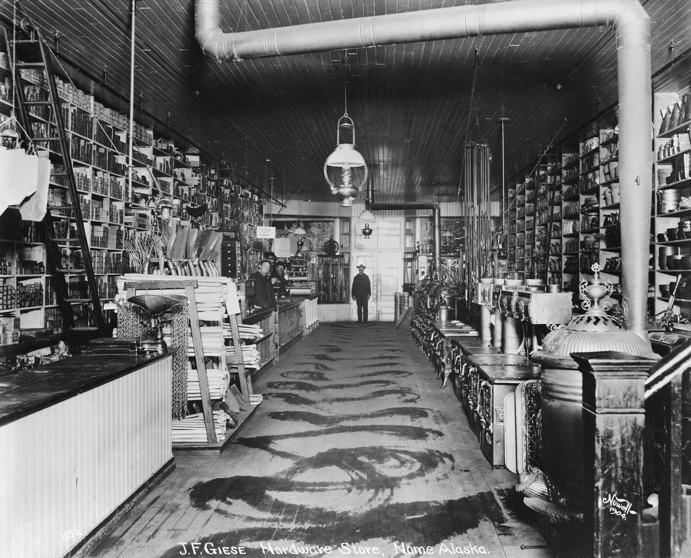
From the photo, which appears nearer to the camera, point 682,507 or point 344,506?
point 682,507

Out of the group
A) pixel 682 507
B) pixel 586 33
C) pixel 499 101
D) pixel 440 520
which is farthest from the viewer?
pixel 499 101

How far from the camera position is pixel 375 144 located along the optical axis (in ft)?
30.5

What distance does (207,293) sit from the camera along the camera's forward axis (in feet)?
14.8

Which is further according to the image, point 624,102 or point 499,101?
point 499,101

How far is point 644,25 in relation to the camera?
395 centimetres

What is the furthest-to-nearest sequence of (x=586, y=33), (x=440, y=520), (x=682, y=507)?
(x=586, y=33)
(x=440, y=520)
(x=682, y=507)

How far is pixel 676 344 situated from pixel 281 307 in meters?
6.63

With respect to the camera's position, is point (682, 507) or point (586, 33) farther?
point (586, 33)

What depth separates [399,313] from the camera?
615 inches

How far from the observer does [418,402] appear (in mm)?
5812

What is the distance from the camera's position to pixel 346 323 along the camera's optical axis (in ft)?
50.4

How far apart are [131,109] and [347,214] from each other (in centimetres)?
1190

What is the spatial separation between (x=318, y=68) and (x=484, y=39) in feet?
5.76

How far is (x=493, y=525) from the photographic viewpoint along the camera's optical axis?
2.96 meters

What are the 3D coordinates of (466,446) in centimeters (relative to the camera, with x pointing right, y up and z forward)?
(96, -132, 436)

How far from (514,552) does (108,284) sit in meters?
6.06

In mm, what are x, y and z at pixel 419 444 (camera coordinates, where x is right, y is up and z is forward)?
(592, -1319, 4418)

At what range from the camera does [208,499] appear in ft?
10.8

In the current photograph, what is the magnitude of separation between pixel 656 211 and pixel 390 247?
10709 mm

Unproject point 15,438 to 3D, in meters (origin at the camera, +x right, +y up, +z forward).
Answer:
(-1.26, -0.61, 2.11)

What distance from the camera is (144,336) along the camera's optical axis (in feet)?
13.2

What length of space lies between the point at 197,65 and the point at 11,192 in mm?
2721
